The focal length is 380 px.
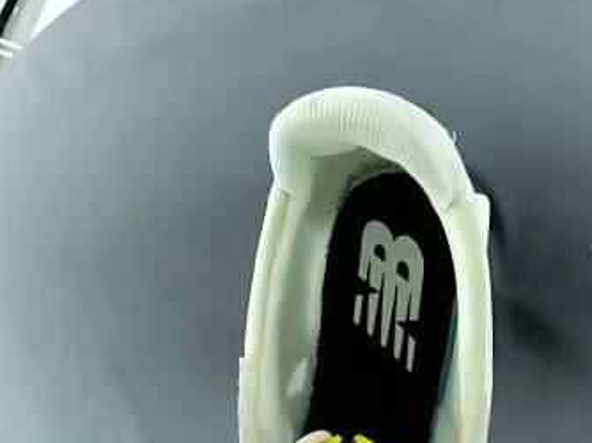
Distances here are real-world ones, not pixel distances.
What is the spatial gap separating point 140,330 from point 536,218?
25.2cm

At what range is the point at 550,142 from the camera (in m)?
0.17

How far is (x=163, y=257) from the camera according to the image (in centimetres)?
23.4

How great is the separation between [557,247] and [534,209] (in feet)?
0.07

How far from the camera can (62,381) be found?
0.864 ft

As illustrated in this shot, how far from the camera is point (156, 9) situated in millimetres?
283

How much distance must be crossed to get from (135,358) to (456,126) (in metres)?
0.25

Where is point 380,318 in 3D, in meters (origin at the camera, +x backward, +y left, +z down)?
(-0.135, -0.032, 0.036)

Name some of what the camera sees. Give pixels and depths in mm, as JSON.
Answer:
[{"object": "shoe", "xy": [291, 270], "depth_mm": 125}]

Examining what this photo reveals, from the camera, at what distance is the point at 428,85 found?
194mm

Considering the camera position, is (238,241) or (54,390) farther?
(54,390)

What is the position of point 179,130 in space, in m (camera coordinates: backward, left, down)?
(-0.245, 0.080, -0.065)

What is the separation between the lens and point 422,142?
0.301 ft

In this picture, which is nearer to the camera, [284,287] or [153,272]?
[284,287]

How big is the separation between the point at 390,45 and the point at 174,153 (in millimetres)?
153

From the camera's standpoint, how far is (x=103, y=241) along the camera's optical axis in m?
0.26

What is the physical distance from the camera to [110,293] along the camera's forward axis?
0.816 ft

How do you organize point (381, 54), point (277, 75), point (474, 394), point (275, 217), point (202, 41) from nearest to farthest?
point (474, 394), point (275, 217), point (381, 54), point (277, 75), point (202, 41)
